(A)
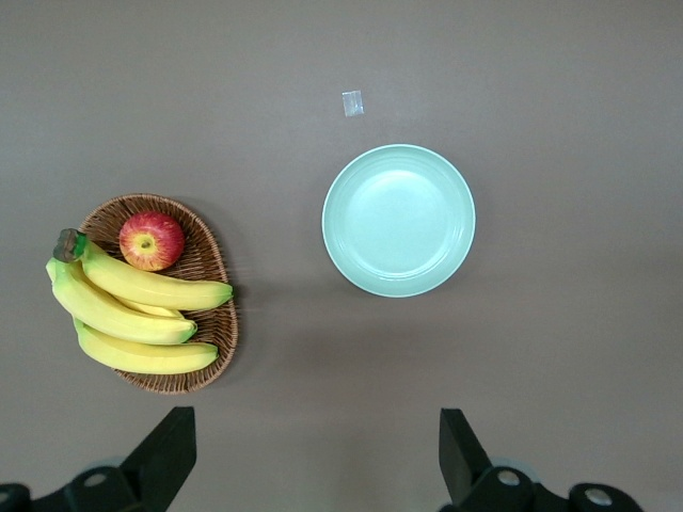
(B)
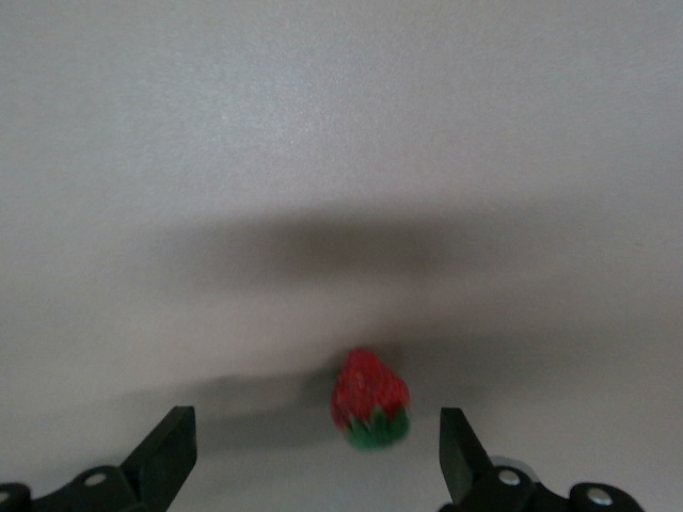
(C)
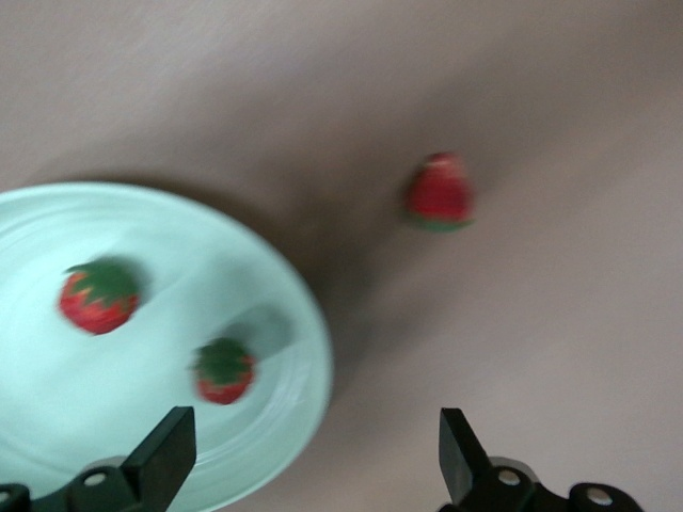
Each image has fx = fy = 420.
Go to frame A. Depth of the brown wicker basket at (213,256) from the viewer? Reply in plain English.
Depth: 54 centimeters.
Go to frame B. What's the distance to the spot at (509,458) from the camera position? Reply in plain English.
I'd estimate 20 centimeters.
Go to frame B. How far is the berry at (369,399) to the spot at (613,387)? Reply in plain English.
About 12 centimeters apart.
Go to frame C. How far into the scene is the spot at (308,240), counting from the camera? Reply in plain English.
Roughly 21 centimeters.
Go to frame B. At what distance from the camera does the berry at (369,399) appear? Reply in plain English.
Approximately 16 centimeters.
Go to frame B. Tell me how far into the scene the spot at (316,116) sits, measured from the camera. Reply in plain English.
I'd estimate 16 centimeters.
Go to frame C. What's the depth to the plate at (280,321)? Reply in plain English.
Somewhere near 21 centimeters.
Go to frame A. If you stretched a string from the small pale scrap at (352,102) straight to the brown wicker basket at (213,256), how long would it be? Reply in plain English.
Straight line: 27 centimeters.
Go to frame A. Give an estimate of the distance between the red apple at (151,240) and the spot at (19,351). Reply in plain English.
I'd say 31 centimeters.
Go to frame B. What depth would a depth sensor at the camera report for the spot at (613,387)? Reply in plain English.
Approximately 19 centimeters.
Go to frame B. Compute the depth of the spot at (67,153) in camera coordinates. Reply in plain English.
Maybe 16 centimeters.
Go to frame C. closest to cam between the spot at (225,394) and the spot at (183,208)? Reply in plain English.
The spot at (183,208) is in front.
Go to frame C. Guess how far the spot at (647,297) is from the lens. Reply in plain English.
Maybe 27 centimeters.
